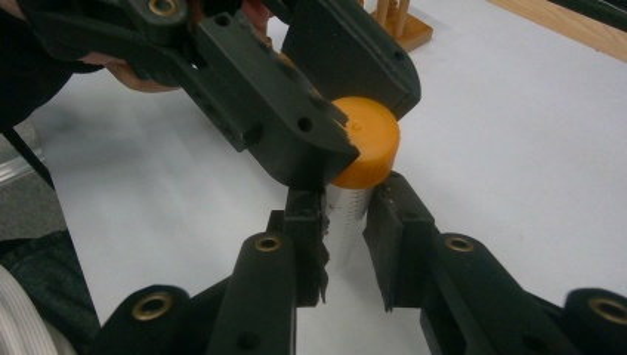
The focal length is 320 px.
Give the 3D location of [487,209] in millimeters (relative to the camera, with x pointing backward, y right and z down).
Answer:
(-235, 128, 24)

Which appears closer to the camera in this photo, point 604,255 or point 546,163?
point 604,255

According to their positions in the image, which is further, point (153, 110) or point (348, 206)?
point (153, 110)

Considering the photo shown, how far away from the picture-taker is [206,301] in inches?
2.59

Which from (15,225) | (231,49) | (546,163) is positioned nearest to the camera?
(231,49)

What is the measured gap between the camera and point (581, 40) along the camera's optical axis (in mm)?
376

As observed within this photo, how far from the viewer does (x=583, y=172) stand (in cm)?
25.0

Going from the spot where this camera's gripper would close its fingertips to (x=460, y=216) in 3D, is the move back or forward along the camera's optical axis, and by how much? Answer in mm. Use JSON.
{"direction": "forward", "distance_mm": 120}

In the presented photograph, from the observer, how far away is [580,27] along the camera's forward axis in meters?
0.391

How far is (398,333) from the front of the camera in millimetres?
191

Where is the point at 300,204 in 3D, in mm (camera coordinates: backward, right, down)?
(-77, -3, 7)

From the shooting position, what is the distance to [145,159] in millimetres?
272

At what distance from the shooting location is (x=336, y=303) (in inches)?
7.91

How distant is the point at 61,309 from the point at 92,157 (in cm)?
12.2

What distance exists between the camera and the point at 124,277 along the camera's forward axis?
0.215 meters

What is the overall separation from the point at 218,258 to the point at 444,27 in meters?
0.346

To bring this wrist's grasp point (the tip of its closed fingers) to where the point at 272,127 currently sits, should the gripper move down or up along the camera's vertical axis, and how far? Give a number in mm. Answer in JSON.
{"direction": "up", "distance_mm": 17}

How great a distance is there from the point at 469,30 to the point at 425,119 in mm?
157

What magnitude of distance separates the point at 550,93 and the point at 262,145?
1.093ft

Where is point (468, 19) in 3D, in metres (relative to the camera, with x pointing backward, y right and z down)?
(-0.373, 0.181, -0.184)

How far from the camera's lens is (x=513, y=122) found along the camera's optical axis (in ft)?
0.927

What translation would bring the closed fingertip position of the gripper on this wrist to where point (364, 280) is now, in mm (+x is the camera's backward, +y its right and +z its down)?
(-97, 25, 61)

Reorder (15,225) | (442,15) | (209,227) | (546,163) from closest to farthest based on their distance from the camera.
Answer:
(209,227), (546,163), (442,15), (15,225)

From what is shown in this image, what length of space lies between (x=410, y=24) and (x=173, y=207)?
30.0 centimetres

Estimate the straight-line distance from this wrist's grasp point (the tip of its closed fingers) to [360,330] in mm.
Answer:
118

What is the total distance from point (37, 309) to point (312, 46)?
0.942 ft

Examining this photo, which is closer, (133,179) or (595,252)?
(595,252)
